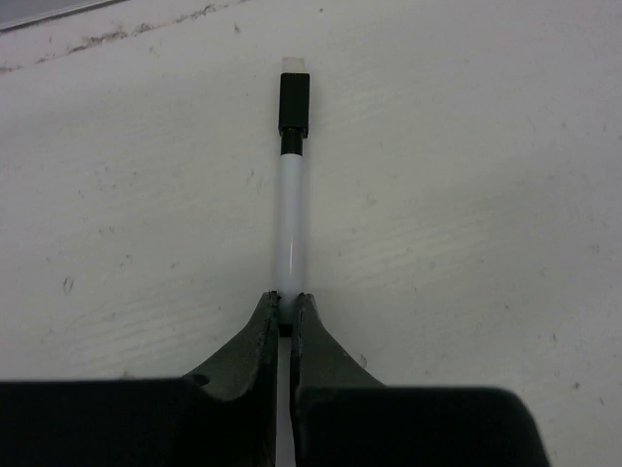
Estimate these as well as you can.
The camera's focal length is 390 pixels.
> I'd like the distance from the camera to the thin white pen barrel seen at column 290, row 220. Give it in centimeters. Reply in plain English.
The camera is separated from the thin white pen barrel seen at column 290, row 220 by 15.0 cm.
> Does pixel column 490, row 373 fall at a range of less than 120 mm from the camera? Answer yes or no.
no
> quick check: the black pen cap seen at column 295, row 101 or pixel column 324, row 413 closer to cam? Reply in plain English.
Comparing the black pen cap seen at column 295, row 101 and pixel column 324, row 413, the smaller distance from the camera belongs to pixel column 324, row 413.
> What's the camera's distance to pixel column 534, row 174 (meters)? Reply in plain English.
From the lens, pixel column 534, row 174 is about 0.161 m away.
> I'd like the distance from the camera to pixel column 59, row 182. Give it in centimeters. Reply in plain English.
Pixel column 59, row 182 has a depth from the camera of 16.0 cm.
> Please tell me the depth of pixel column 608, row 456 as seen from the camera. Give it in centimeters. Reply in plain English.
Pixel column 608, row 456 sits 14.5 cm from the camera.
